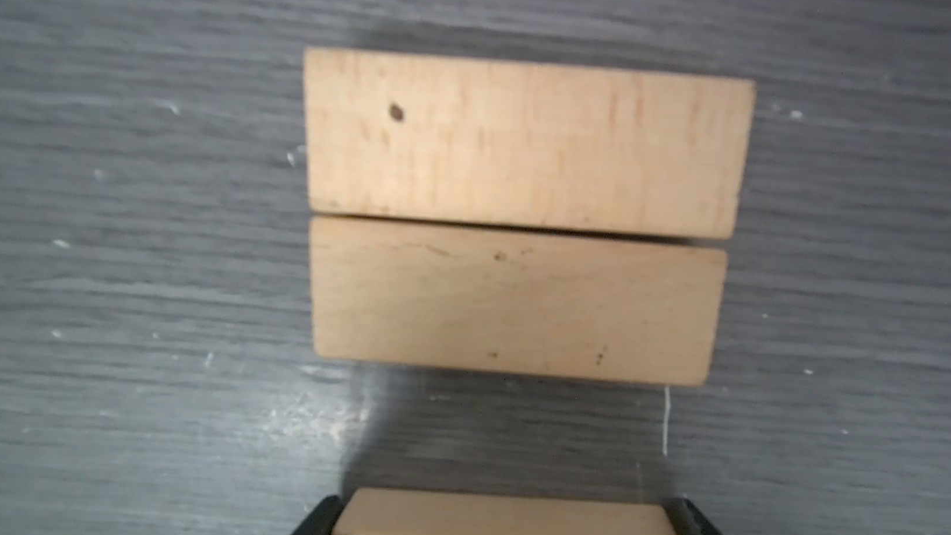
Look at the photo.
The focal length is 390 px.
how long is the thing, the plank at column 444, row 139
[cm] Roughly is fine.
7 cm.
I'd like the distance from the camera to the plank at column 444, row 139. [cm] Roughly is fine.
7 cm.
